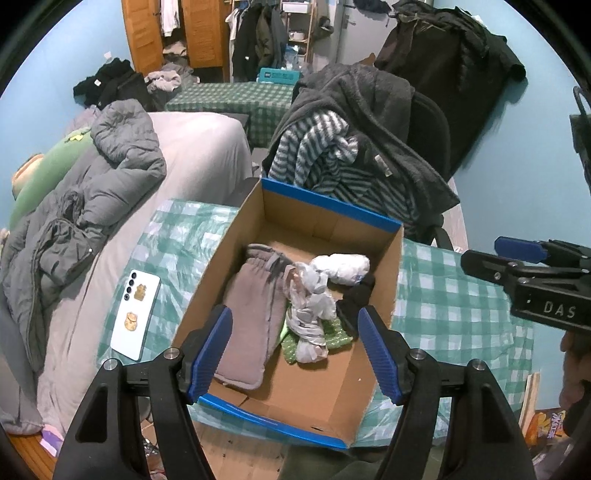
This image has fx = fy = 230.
real distance the point at (158, 308) to the point at (338, 405): 0.329 metres
the point at (458, 391) or the point at (338, 58) farther away: the point at (338, 58)
the point at (478, 309)/the point at (124, 221) farther from lens: the point at (124, 221)
depth reading for the point at (158, 308): 0.326 metres
lens-to-point at (338, 405) distance: 0.258 metres
depth of the point at (104, 280): 0.570 metres
